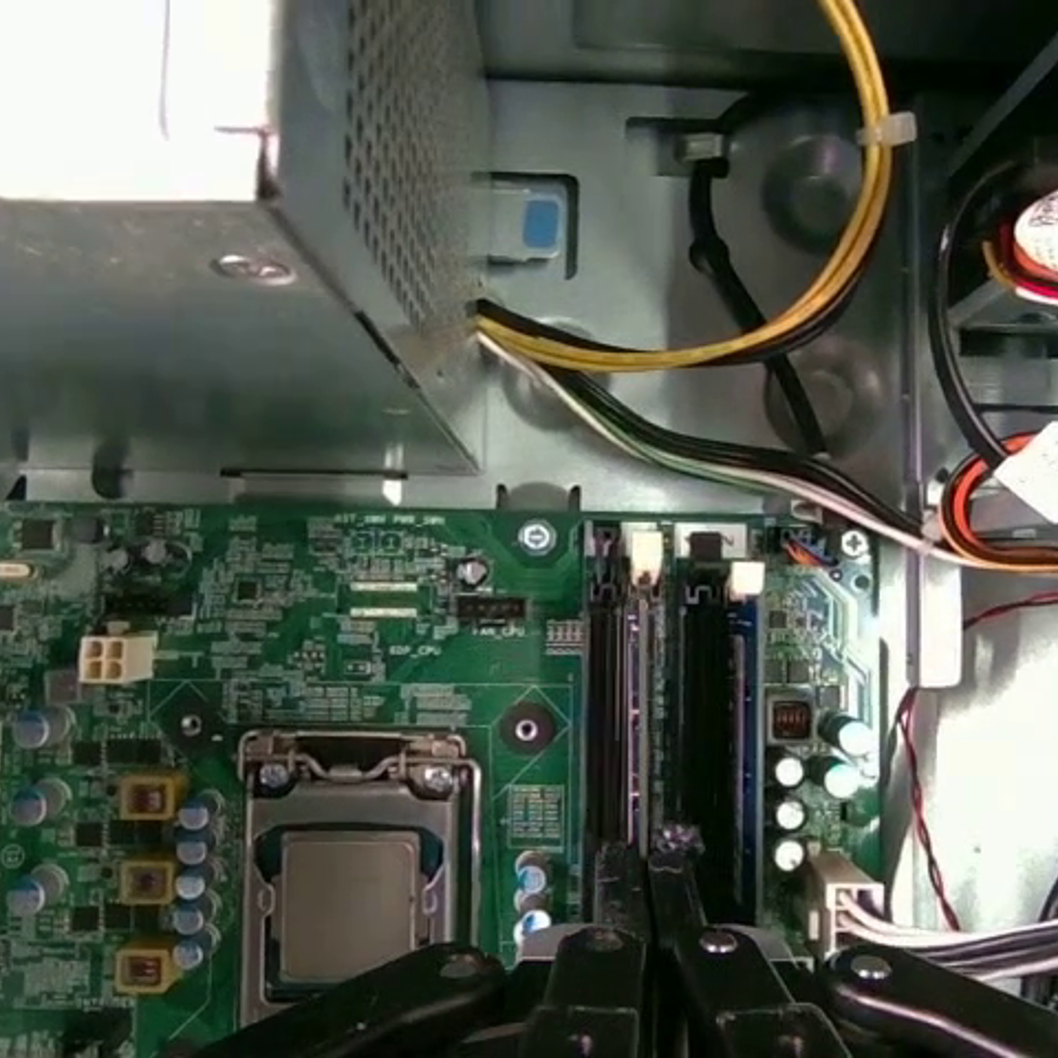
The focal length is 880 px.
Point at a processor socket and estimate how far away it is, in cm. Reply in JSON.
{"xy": [353, 893], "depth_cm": 19.0}
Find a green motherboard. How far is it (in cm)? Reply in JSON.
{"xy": [331, 620], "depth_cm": 19.9}
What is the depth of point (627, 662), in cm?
18.5
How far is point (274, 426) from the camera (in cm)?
14.9
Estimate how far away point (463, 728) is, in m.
0.198
